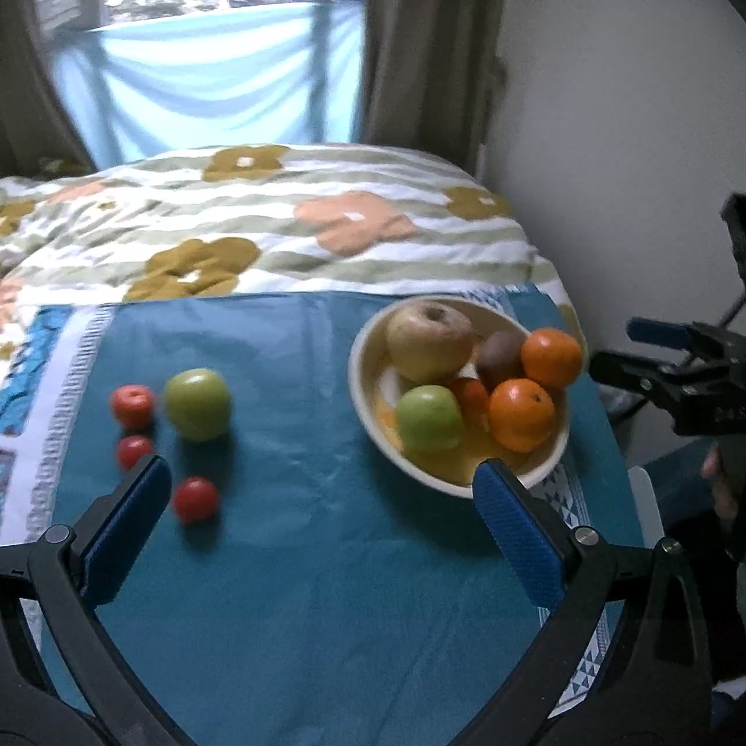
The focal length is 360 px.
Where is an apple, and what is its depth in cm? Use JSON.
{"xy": [430, 340], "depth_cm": 25.8}
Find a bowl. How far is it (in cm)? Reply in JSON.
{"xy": [376, 387], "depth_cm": 29.7}
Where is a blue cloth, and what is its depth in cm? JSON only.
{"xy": [266, 74], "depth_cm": 108.7}
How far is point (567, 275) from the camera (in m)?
0.85
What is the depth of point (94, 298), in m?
0.64
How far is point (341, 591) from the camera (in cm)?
20.0
